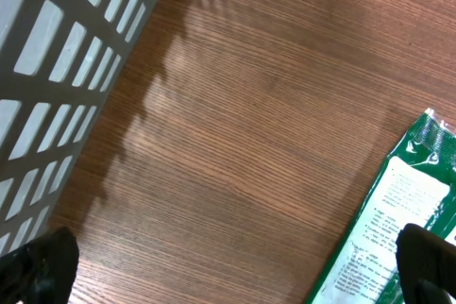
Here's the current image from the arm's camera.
**Question:** alignment move for the grey slatted basket located at (20, 87)? Roughly is fine.
**Answer:** Left by 8 cm; up by 4 cm.

**Question:** Robot self-check: advance 2 cm in gripper direction; still short of the grey slatted basket located at (20, 87)? Write 1 for yes and 0 for no.
**Answer:** 1

